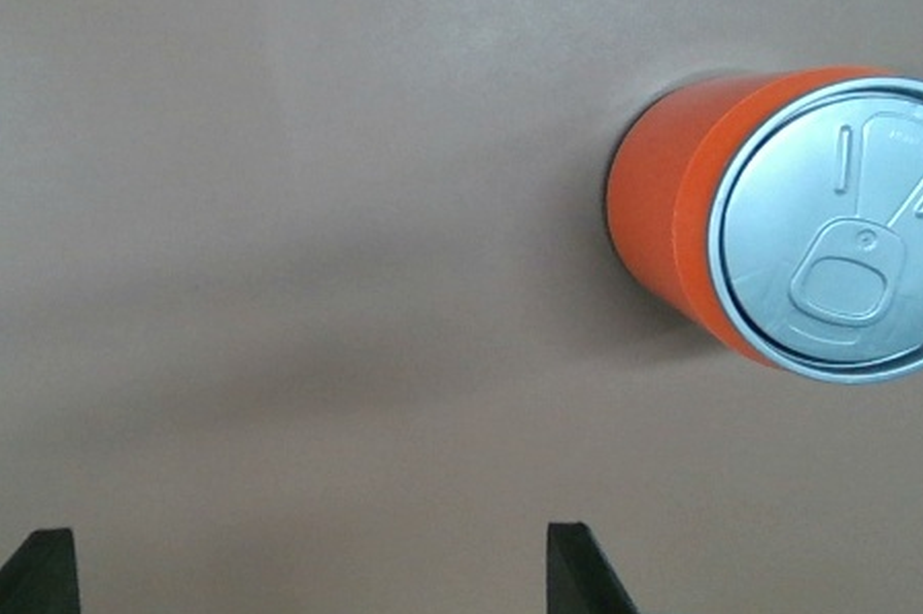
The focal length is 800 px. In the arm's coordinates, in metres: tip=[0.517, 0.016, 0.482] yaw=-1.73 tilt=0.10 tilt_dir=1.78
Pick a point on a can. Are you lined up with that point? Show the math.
Can: at (821, 213)
Where the gripper would land: (404, 228)
Offset right in the picture ~ 0.230 m
Offset up in the picture ~ 0.033 m
Picture right, in the arm's axes = (cos(yaw), sin(yaw)) = (cos(-1.73), sin(-1.73)) = (-0.159, -0.987)
Picture up, in the arm's axes = (-sin(yaw), cos(yaw)) = (0.987, -0.159)
Move = offset right * picture right + offset up * picture up = 0.230 * (-0.159, -0.987) + 0.033 * (0.987, -0.159) = (-0.004, -0.232) m
Target = tip + move = (0.517, 0.016) + (-0.004, -0.232) = (0.513, -0.216) m
Distance to move = sqrt((-0.004)**2 + (-0.232)**2) = 0.232 m
Lined up (within 0.02 m)? 0.232 >= 0.02, so no
